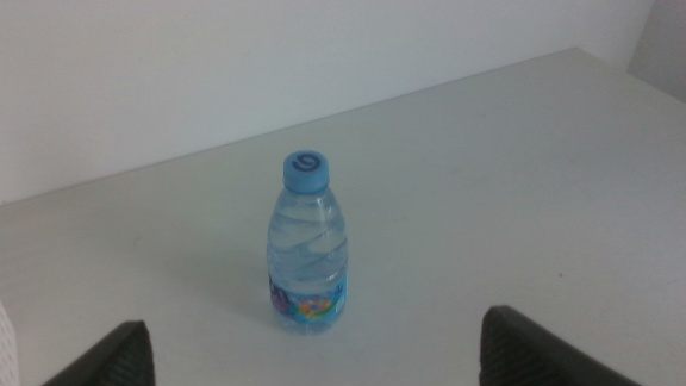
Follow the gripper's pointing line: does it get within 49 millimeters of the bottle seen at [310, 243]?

No.

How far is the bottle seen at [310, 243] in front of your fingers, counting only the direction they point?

Approx. 268 millimeters.

